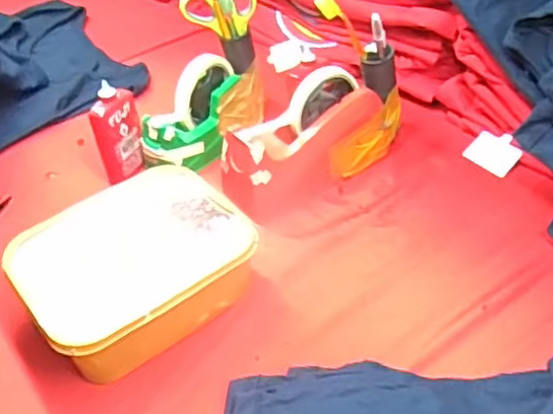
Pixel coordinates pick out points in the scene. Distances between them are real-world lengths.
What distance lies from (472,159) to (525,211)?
0.098m

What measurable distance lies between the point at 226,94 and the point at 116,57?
1.017 ft

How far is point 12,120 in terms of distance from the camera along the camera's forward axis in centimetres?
88.8

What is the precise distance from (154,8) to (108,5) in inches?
3.40

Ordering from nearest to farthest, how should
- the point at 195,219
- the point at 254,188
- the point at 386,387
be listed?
the point at 386,387
the point at 195,219
the point at 254,188

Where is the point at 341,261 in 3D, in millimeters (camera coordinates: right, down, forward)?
(64, 54, 645)

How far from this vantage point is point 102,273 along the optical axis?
582 mm

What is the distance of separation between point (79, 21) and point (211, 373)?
2.565 feet

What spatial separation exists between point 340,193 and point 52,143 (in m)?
0.387

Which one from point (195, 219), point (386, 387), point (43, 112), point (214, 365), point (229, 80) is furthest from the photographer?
point (43, 112)

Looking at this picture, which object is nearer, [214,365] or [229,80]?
[214,365]

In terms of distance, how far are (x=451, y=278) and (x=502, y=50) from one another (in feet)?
0.794

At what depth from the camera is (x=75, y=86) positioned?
0.941 m

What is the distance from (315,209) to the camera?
70.1 cm

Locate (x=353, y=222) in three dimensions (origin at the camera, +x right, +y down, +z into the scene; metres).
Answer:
(0.081, 0.017, 0.684)

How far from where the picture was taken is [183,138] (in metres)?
0.768

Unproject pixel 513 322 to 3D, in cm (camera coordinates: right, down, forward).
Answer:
(21.2, 10.3, 57.5)

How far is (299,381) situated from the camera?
53.1 centimetres

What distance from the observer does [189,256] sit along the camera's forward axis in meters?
0.588

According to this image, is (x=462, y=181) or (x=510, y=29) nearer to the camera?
(x=510, y=29)

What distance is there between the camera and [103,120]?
0.724 meters

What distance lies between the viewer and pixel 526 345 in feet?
1.812

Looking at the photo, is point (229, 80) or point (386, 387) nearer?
point (386, 387)
